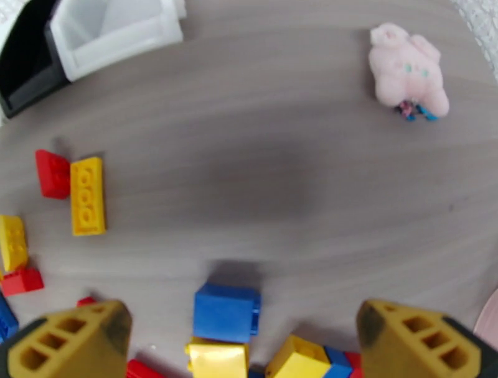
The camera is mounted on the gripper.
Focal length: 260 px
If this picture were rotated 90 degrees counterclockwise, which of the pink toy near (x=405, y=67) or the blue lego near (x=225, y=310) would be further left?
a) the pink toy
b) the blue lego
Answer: a) the pink toy
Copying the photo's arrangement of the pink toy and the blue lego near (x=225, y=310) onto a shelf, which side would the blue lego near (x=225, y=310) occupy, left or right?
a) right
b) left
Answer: b) left
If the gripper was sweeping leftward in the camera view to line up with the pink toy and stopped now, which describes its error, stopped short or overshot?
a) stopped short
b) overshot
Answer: b) overshot
